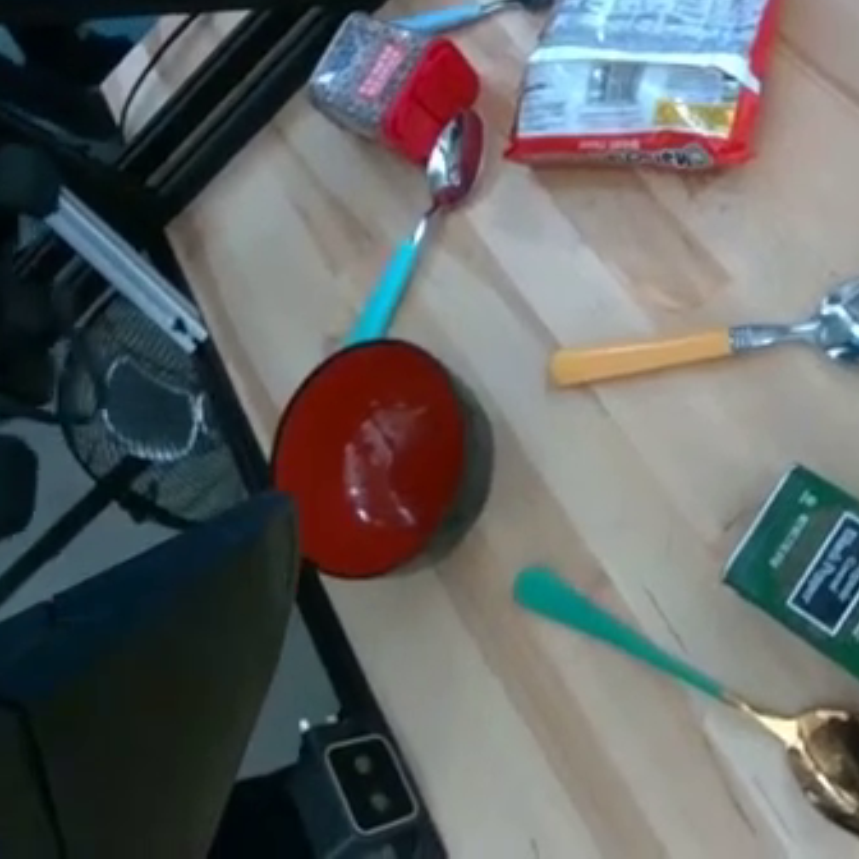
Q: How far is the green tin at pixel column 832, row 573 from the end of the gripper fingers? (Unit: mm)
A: 238 millimetres
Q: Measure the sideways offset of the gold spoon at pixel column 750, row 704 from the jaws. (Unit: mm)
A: right by 78 millimetres
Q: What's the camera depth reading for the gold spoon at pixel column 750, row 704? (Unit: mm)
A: 347 millimetres
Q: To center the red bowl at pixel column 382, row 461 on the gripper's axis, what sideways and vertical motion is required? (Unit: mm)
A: left by 90 millimetres, then down by 125 millimetres
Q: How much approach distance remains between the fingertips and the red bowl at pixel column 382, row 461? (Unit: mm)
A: 286 millimetres
